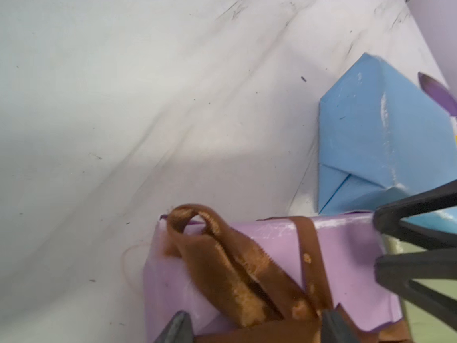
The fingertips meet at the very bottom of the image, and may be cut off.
In this image, the depth of the lilac gift box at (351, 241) is roughly 15.9 cm.
Measured sideways from the fingers, the position of the lilac gift box is 5.3 cm right.
